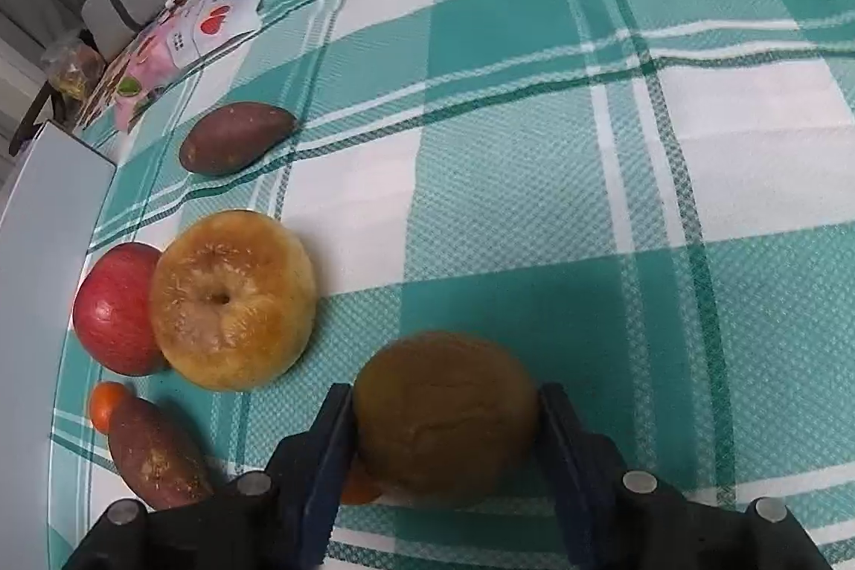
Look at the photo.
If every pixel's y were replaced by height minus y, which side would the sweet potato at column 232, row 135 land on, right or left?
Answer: left
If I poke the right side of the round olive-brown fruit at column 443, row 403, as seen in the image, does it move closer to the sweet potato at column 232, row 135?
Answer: yes
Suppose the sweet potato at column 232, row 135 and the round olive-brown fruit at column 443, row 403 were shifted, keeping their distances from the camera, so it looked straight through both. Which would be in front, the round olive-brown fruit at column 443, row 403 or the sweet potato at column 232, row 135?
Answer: the round olive-brown fruit
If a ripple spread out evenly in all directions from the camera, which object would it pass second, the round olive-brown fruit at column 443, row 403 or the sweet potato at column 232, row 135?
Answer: the sweet potato
